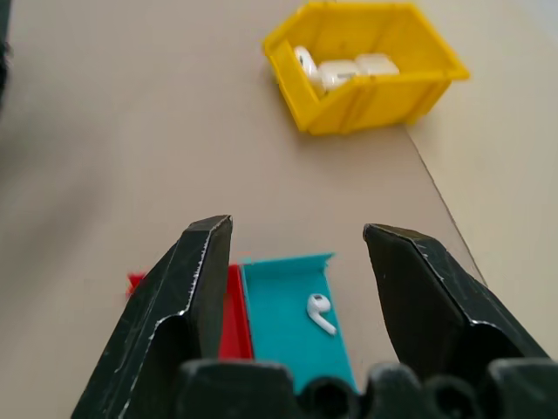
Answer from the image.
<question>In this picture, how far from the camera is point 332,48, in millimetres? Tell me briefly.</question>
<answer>Point 332,48 has a depth from the camera of 383 millimetres.</answer>
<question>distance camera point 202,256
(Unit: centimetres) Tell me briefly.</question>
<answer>From where the picture was taken, point 202,256 is about 6.8 centimetres away.</answer>
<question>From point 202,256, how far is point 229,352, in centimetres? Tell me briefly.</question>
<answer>Going straight from point 202,256 to point 229,352 covers 18.3 centimetres.</answer>
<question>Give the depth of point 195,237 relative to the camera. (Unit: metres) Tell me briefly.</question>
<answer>The camera sees point 195,237 at a depth of 0.073 metres.</answer>
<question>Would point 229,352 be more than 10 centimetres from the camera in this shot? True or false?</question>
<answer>True</answer>
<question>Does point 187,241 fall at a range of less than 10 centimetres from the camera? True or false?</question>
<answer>True</answer>
